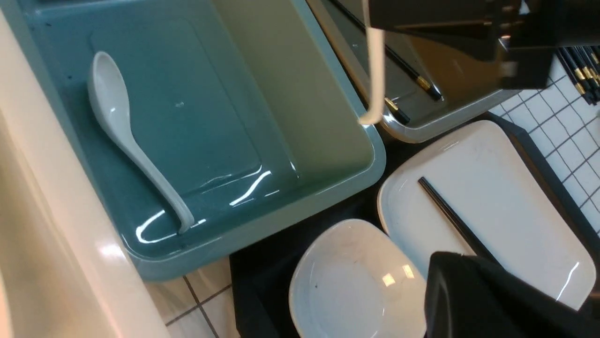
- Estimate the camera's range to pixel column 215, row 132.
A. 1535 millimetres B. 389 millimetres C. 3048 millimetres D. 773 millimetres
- B
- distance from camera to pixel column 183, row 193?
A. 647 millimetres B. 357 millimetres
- B
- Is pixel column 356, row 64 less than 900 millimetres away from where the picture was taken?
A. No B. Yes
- B
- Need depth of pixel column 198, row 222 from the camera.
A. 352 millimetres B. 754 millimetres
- A
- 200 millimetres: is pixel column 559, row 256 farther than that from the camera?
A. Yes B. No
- A
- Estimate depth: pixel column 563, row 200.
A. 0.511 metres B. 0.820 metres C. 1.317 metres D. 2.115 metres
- A
